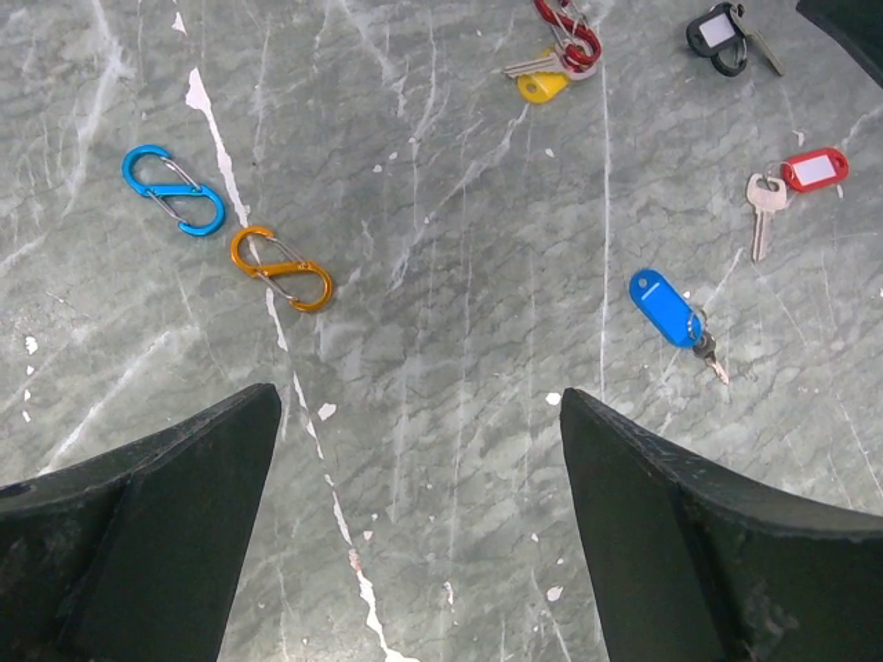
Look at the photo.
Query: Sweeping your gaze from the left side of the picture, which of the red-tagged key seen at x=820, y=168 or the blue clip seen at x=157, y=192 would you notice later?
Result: The red-tagged key
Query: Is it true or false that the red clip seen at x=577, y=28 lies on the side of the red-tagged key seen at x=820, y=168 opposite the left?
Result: False
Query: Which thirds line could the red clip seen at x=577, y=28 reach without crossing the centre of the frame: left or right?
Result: Right
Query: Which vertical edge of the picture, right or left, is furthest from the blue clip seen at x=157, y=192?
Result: Right
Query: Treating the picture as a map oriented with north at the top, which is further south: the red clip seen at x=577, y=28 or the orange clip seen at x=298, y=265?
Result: The orange clip
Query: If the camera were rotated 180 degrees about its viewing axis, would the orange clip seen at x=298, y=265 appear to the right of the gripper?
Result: Yes
